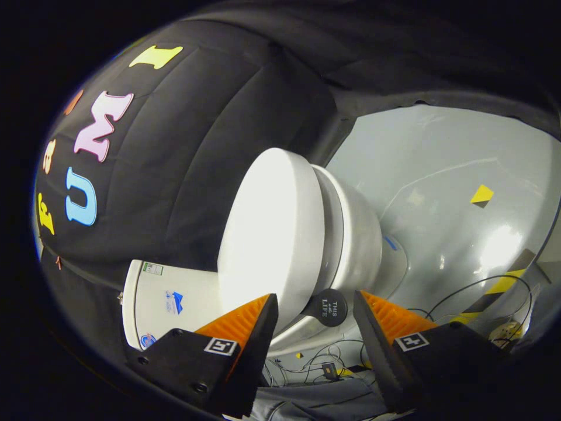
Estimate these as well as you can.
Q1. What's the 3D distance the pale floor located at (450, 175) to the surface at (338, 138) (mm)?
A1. Somewhere around 600 mm.

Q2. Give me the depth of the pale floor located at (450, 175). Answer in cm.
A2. Close to 30 cm.

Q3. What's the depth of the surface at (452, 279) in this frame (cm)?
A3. About 23 cm from the camera.

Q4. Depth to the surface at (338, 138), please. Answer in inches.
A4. It's about 32 in away.

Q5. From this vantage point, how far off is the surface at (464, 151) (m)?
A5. It's 0.27 m away.

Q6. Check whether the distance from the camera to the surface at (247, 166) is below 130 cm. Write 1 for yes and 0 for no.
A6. 1

